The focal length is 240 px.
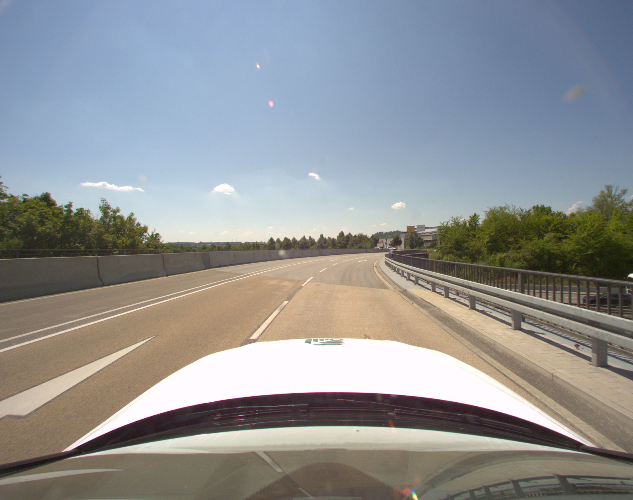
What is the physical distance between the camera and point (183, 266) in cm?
1474

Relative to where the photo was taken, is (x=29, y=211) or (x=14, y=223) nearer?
(x=29, y=211)

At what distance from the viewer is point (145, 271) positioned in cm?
1198

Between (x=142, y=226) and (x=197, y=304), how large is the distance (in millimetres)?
14934

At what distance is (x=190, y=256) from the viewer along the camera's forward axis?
15479 mm

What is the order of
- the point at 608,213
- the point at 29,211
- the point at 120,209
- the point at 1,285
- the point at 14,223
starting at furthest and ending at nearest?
the point at 608,213, the point at 120,209, the point at 14,223, the point at 29,211, the point at 1,285

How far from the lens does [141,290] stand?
8.62 metres

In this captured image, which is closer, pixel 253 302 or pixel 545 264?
pixel 253 302

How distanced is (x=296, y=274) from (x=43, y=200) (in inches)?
661

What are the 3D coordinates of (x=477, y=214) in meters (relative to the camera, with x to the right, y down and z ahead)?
(37.63, -8.16, 56.82)

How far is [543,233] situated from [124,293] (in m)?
64.3

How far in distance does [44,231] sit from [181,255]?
6.37 m

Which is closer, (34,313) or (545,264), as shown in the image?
(34,313)

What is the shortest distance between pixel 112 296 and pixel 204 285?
9.47 feet

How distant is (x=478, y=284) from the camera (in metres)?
5.01

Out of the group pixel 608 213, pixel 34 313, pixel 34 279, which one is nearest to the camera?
pixel 34 313

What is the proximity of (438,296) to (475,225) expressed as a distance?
5846 centimetres

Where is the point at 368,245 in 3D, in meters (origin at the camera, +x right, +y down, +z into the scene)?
(16.08, -1.03, 79.34)

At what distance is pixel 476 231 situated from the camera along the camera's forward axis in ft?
181

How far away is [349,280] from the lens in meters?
11.7

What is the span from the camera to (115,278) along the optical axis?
10257 mm

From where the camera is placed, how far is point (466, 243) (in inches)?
2126

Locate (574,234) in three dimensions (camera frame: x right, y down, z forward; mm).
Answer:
(42085, -2348, 39246)
